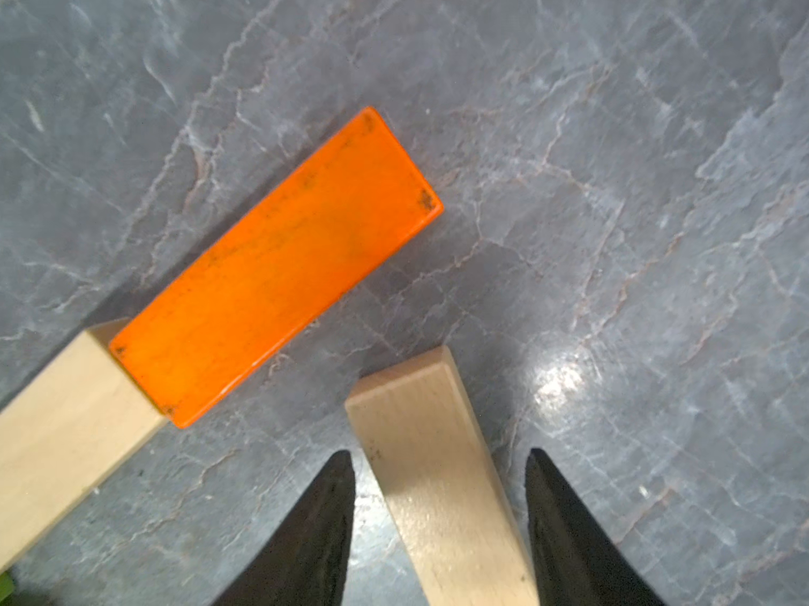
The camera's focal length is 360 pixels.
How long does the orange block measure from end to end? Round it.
9 cm.

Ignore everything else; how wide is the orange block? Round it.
3 cm.

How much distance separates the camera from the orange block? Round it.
9 cm.

